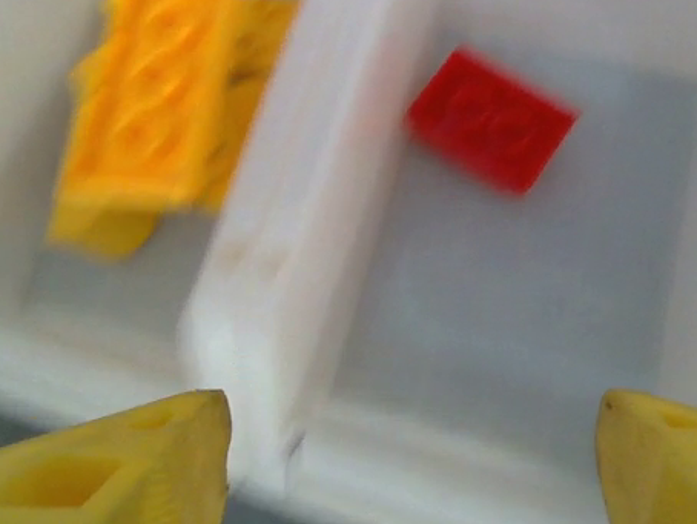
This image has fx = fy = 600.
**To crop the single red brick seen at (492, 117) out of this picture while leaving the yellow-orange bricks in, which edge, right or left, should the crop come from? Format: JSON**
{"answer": "right"}

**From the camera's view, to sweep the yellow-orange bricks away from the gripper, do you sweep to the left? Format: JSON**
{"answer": "yes"}

